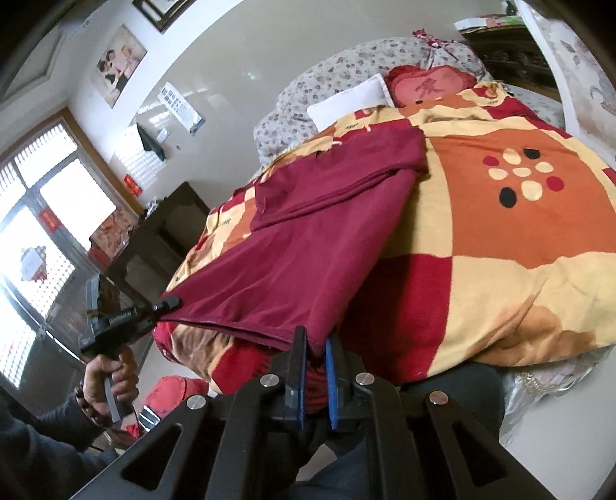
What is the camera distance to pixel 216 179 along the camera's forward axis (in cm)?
180.4

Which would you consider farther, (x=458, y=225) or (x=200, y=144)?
(x=200, y=144)

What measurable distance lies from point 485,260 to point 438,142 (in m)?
0.297

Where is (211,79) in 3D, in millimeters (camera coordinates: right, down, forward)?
(-689, -1354, 1143)

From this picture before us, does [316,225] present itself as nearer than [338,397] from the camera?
No

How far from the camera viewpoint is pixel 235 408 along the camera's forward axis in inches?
2.45

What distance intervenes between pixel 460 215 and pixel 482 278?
10.6 centimetres

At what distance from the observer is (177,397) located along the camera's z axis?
1.969 ft

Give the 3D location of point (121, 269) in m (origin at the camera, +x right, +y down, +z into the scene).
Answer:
(-1.770, -0.029, 1.716)

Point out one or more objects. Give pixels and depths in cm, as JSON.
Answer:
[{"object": "white pillow", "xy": [347, 100], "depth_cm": 87.1}]

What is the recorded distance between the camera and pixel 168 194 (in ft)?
6.511

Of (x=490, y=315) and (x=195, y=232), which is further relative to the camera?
(x=195, y=232)

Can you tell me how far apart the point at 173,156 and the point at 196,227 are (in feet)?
2.470

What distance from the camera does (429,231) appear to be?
25.1 centimetres

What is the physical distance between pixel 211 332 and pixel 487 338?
38.1cm

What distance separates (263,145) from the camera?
1191mm

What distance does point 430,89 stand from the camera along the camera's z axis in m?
0.664

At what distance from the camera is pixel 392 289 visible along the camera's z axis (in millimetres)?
224
